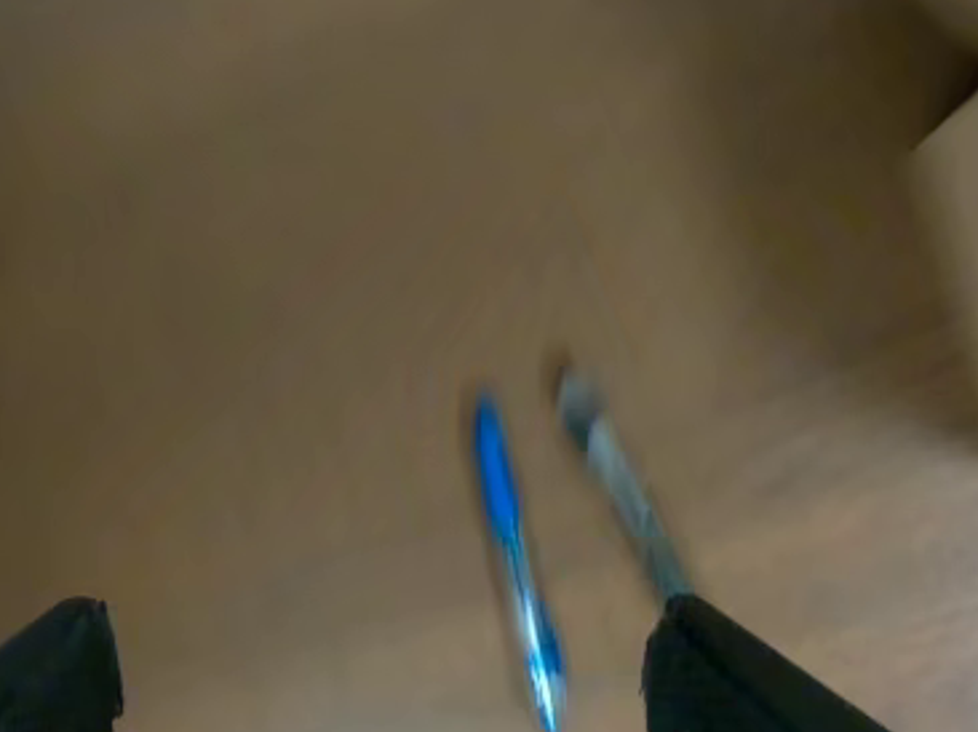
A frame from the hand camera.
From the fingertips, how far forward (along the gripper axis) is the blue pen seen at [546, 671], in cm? 19.0 cm
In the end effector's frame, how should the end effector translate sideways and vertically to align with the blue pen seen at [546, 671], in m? right: 0.061 m and down: 0.211 m
